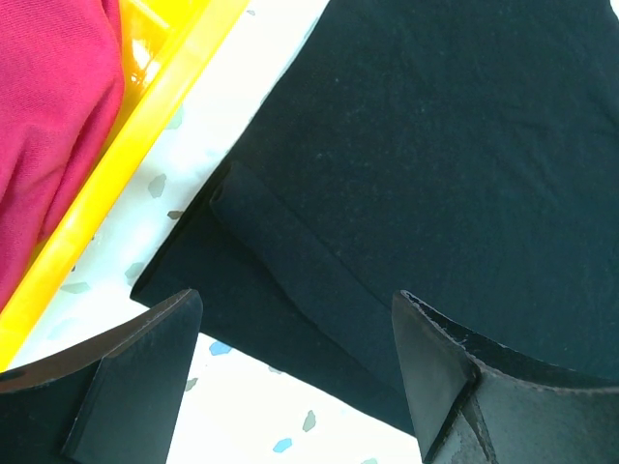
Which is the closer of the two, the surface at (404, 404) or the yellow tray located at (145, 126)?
the yellow tray located at (145, 126)
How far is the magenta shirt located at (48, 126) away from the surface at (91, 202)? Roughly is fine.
around 1 in
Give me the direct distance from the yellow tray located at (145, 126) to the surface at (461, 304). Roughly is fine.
around 11 in
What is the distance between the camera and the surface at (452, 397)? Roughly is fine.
around 3 in
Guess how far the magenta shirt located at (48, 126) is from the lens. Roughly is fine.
around 5 in
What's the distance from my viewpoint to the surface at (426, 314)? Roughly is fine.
around 5 in
